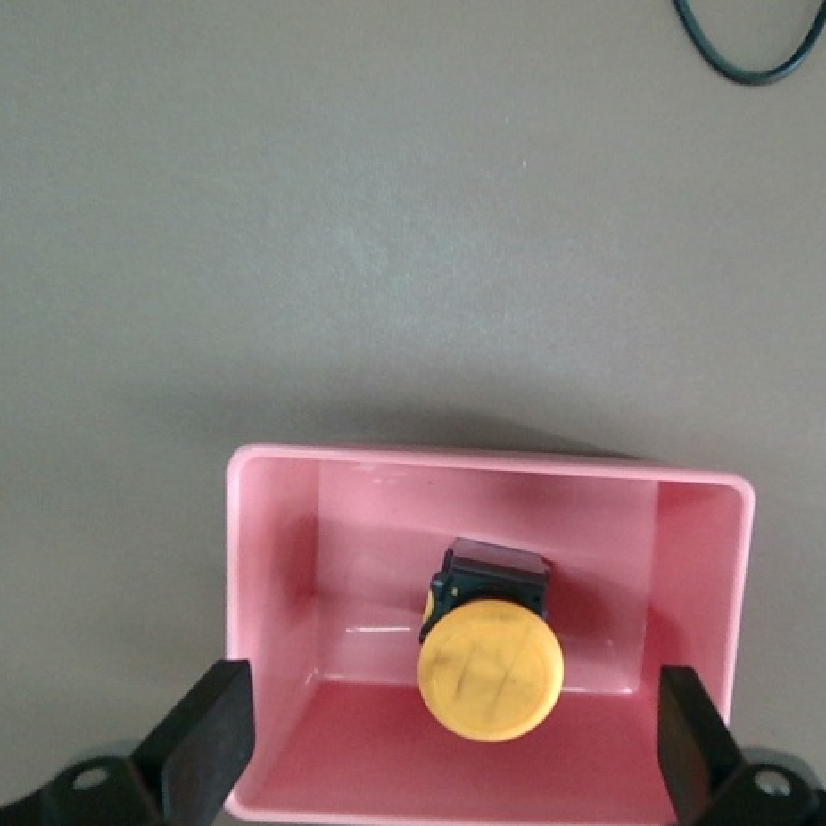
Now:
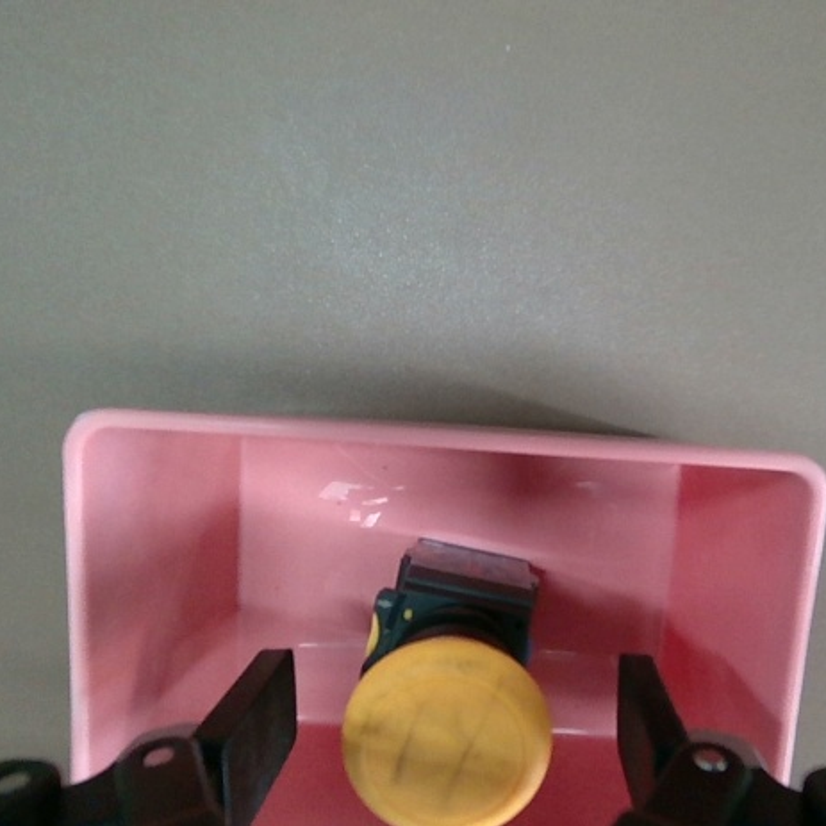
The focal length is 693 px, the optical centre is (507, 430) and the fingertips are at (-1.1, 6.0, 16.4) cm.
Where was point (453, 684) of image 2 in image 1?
[496, 631]
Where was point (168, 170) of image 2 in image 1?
[265, 255]
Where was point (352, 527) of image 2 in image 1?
[405, 528]
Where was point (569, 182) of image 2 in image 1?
[572, 264]
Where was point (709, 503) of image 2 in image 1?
[676, 511]
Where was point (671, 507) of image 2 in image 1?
[649, 513]
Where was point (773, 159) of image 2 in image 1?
[727, 246]
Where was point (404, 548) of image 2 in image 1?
[446, 545]
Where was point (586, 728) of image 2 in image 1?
[586, 686]
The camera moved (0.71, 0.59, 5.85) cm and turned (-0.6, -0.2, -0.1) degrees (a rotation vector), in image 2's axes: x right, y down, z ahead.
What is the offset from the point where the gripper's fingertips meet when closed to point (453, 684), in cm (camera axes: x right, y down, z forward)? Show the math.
Same point in image 1: (496, 631)
Lens distortion: small
Corrected for the turn = (496, 631) rotated by (0.6, 0.2, 0.1) degrees = (498, 623)
Shift in y = 623 - 684 = -61 px
Pixels from centre = 623 - 430 = 193 px
Depth = (focal length * move down - pixels from centre * move ahead) / shift = (693 * 0.59 - 193 * 5.85) / (-61) = (408.87 - 1129.05) / (-61) = -720.18 / (-61) = 11.8 cm
Right of the camera = (x - centre x) * depth / focal length = (453 - 507) * 11.8 / 693 = -0.9 cm
Down from the camera = (y - centre y) * depth / focal length = (684 - 430) * 11.8 / 693 = 4.3 cm
Offset = (right, down, depth) - fingertips = (-0.9, 4.3, 11.8) - (-1.1, 6.0, 16.4) = (0.2, -1.7, -4.6) cm
Between the fingers? no
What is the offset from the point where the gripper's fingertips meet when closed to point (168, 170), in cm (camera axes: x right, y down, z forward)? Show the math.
Same point in image 1: (265, 255)
Lens distortion: small
Corrected for the turn = (265, 255) rotated by (0.6, 0.2, 0.1) degrees = (267, 247)
Shift in x = 267 - 168 = 99 px
Pixels from centre = 267 - 507 = -240 px
Depth = (focal length * move right - pixels from centre * move ahead) / shift = (693 * 0.71 - (-240) * 5.85) / 99 = (492.03 - (-1404)) / 99 = 1896.03 / 99 = 19.2 cm
Right of the camera ~ -9.5 cm
Down from the camera ~ -7.3 cm
Offset = (right, down, depth) - fingertips = (-9.5, -7.3, 19.2) - (-1.1, 6.0, 16.4) = (-8.4, -13.3, 2.8) cm
Between the fingers? no
